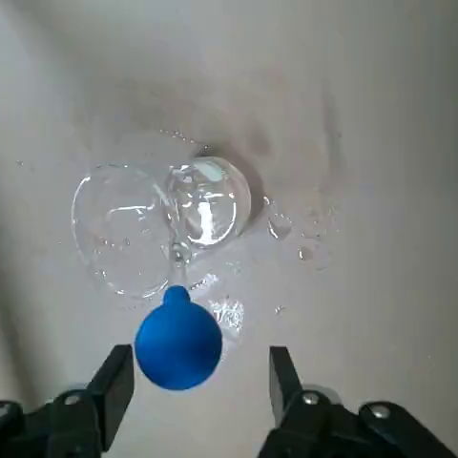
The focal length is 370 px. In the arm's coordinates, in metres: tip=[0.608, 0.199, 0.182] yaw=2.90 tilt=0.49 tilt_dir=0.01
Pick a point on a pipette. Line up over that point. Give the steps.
Pipette: at (177, 337)
Spot straight below the gripper: (202, 360)
Gap right in the picture ≈ 0.001 m
Gap up in the picture ≈ 0.021 m
Picture right, in the arm's axes = (cos(yaw), sin(yaw)) = (cos(2.90), sin(2.90)) = (-0.971, 0.239)
Picture up, in the arm's axes = (-sin(yaw), cos(yaw)) = (-0.239, -0.971)
Move = gap right × picture right + gap up × picture up = 0.001 × (-0.971, 0.239) + 0.021 × (-0.239, -0.971) = (-0.006, -0.020) m
Target = tip + move = (0.608, 0.199) + (-0.006, -0.020) = (0.602, 0.179) m
Length of the move = √((-0.006)² + (-0.020)²) = 0.021 m
Lined up to begin with (within 0.02 m)? 0.021 ≥ 0.02, so no
